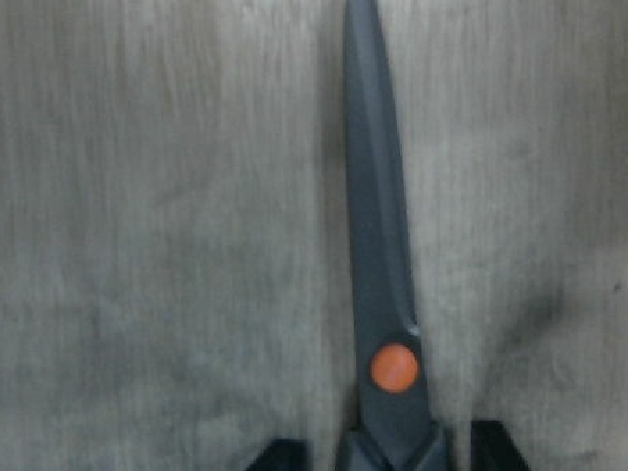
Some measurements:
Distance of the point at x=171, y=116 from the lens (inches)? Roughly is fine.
5 in.
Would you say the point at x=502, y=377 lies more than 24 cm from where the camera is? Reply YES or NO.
NO.
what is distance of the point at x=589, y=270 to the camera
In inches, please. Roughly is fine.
6 in.
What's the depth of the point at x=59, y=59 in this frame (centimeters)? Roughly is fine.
12 cm.
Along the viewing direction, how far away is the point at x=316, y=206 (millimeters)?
134 mm.
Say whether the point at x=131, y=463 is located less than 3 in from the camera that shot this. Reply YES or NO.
NO.
